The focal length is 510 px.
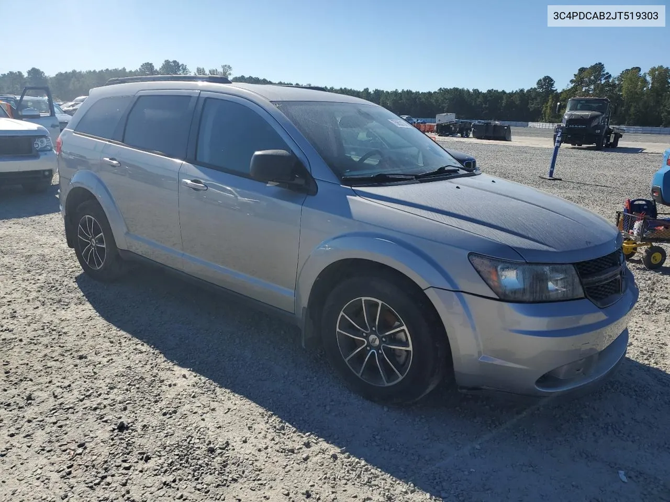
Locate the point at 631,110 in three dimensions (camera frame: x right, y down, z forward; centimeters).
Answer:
(4068, -1931, 6994)

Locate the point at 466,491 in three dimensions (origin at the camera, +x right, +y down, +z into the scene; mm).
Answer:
(626, 1152, 2432)

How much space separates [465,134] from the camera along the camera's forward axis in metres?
38.3

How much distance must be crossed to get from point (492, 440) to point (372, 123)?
96.0 inches

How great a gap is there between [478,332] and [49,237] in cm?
604

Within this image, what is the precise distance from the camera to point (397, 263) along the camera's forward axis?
2.79 meters

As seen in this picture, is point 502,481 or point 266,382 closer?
point 502,481

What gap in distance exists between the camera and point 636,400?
10.6ft

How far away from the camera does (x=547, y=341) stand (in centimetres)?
254

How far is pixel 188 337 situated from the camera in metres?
3.94

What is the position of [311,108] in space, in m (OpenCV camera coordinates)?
(-0.17, -1.04, 3.73)

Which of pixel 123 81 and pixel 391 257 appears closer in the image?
pixel 391 257

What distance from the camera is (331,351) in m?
3.26

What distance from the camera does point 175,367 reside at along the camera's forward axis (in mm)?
3488

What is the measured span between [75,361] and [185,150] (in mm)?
1725

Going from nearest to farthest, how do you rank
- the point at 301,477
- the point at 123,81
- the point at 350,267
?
the point at 301,477
the point at 350,267
the point at 123,81

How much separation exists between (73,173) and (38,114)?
782 cm

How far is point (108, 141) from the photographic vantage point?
463 cm

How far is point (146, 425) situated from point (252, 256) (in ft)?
4.09

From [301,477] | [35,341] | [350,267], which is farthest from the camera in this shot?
[35,341]

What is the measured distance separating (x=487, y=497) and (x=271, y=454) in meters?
1.09

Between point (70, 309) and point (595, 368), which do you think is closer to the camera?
point (595, 368)

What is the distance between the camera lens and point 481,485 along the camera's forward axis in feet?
8.13
